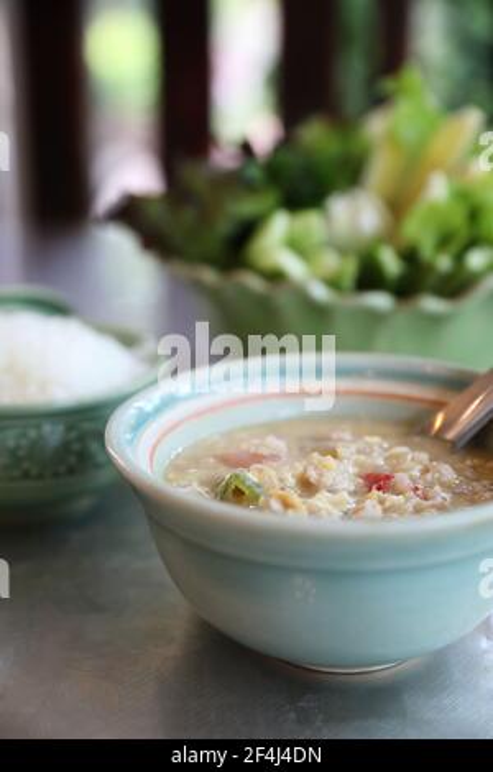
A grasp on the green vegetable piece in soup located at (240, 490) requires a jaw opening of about 1.4cm.
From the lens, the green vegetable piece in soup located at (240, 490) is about 51.0cm away.
